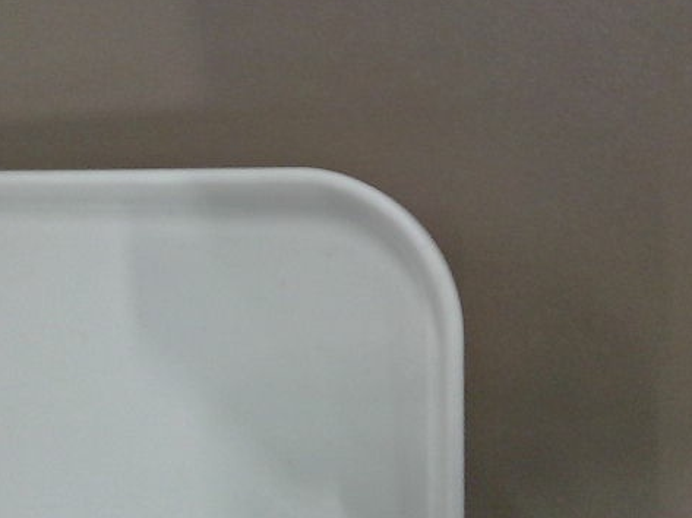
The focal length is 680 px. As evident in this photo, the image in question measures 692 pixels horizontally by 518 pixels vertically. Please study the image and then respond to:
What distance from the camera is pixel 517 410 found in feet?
0.569

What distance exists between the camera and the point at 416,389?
16.7 cm

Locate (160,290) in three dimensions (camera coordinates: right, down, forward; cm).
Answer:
(-4.7, 0.8, 17.7)

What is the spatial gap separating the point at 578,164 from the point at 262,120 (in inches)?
3.20

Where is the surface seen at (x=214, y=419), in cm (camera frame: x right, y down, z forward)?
(-3.3, 4.1, 17.6)

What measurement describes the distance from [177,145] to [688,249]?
0.133m

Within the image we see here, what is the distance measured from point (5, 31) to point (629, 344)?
0.623 ft

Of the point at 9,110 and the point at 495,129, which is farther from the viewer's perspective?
the point at 9,110

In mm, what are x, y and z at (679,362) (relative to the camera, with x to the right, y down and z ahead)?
(80, 25, 158)

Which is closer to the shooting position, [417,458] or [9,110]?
[417,458]

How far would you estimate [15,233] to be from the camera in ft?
0.605

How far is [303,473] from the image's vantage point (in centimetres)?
17.3

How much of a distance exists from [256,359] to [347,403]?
25mm

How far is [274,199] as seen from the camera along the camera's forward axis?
0.169 metres

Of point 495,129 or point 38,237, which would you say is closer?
point 495,129

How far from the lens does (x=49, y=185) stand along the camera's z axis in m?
0.179

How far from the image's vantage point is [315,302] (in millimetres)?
169

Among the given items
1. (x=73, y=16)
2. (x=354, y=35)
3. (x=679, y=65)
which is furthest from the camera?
(x=73, y=16)

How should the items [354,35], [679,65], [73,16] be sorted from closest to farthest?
[679,65], [354,35], [73,16]

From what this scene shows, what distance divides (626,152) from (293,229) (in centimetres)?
8.2

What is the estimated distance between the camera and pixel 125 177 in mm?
174

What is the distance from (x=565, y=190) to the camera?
15.8cm

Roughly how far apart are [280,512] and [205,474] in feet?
0.070
